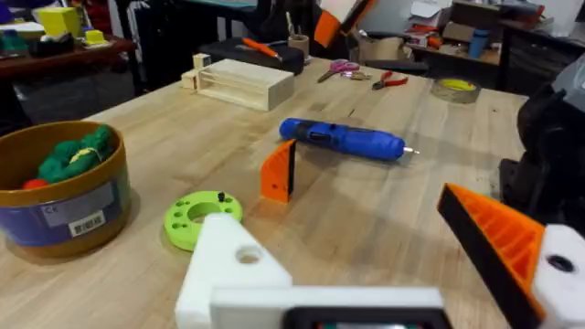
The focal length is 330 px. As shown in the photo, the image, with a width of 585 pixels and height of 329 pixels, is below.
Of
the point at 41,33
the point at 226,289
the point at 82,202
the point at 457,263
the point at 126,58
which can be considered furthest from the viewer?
the point at 126,58

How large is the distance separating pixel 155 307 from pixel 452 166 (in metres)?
0.467

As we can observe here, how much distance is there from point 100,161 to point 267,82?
40.1 centimetres

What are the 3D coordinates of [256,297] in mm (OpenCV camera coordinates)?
(-10, 39, 100)

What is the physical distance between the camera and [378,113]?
693 millimetres

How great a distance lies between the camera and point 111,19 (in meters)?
3.428

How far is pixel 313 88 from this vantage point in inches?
31.54

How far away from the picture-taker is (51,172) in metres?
0.355

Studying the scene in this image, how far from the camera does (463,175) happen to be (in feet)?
1.693

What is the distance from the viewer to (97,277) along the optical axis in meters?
0.331

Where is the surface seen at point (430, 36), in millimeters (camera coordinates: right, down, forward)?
(846, -796, 2007)

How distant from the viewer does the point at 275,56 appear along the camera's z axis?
2.537ft

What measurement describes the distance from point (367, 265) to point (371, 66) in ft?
3.258

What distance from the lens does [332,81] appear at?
84.5cm

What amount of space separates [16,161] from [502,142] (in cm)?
74.0

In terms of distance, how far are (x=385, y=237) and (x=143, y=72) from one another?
8.919ft

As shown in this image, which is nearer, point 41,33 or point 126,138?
point 126,138

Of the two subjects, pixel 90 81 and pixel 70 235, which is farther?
pixel 90 81

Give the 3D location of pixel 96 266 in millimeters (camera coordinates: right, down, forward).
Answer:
(-199, 101, 342)

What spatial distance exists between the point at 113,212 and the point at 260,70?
1.553ft

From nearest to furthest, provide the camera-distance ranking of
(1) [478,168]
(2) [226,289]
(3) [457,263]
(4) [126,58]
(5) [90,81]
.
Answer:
(2) [226,289] < (3) [457,263] < (1) [478,168] < (5) [90,81] < (4) [126,58]

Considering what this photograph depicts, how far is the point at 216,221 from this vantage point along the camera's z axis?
147mm

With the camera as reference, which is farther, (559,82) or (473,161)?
(473,161)
